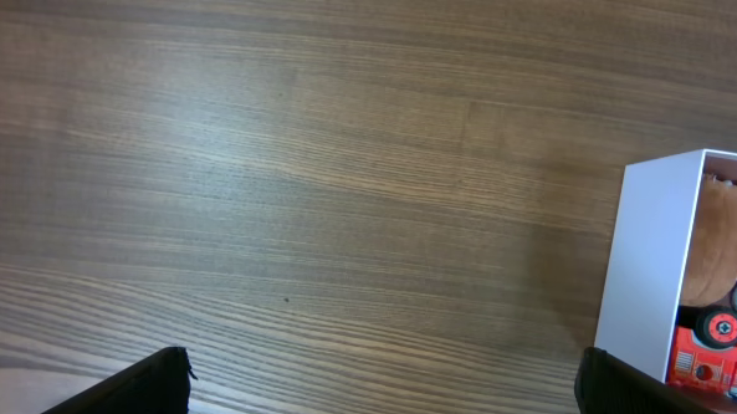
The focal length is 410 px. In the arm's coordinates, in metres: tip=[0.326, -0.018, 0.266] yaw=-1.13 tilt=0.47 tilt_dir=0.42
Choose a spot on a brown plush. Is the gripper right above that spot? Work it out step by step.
Brown plush: at (721, 234)
Going straight down, the gripper lands at: (381, 265)
Gap right in the picture ≈ 0.248 m
Gap up in the picture ≈ 0.032 m
Picture right, in the arm's axes = (cos(yaw), sin(yaw)) = (cos(-1.13), sin(-1.13)) = (0.427, -0.904)
Picture up, in the arm's axes = (-sin(yaw), cos(yaw)) = (0.904, 0.427)
Move = gap right * picture right + gap up * picture up = 0.248 * (0.427, -0.904) + 0.032 * (0.904, 0.427) = (0.135, -0.211) m
Target = tip + move = (0.326, -0.018) + (0.135, -0.211) = (0.461, -0.229) m
Length of the move = sqrt(0.135^2 + (-0.211)^2) = 0.250 m
Lined up (within 0.02 m)? 0.250 >= 0.02, so no
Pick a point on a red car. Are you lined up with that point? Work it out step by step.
Red car: at (726, 359)
Going straight down, the gripper lands at: (381, 265)
Gap right in the picture ≈ 0.278 m
Gap up in the picture ≈ -0.068 m
Picture right, in the arm's axes = (cos(yaw), sin(yaw)) = (cos(-1.13), sin(-1.13)) = (0.427, -0.904)
Picture up, in the arm's axes = (-sin(yaw), cos(yaw)) = (0.904, 0.427)
Move = gap right * picture right + gap up * picture up = 0.278 * (0.427, -0.904) + (-0.068) * (0.904, 0.427) = (0.057, -0.280) m
Target = tip + move = (0.326, -0.018) + (0.057, -0.280) = (0.383, -0.298) m
Length of the move = sqrt(0.057^2 + (-0.280)^2) = 0.286 m
Lined up (within 0.02 m)? 0.286 >= 0.02, so no
